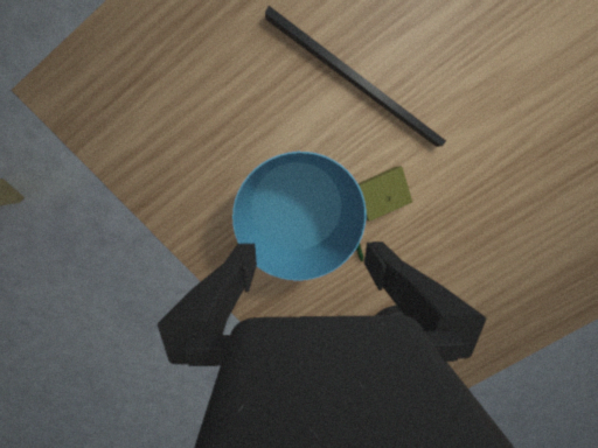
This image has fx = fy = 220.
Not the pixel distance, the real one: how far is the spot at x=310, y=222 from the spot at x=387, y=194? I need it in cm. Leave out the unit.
11.1

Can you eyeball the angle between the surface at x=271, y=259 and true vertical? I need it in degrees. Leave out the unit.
7

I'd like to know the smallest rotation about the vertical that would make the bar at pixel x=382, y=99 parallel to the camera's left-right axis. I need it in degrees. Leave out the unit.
31

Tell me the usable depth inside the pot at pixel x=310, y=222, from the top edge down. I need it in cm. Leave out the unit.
6.6

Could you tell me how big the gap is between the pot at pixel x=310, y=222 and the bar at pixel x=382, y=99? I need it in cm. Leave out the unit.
9.9

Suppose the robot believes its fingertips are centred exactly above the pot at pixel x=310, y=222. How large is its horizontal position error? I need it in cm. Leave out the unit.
0.8

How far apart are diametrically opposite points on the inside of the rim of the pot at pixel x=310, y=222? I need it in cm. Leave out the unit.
14.3

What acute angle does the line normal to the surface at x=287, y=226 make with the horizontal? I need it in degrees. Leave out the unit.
90

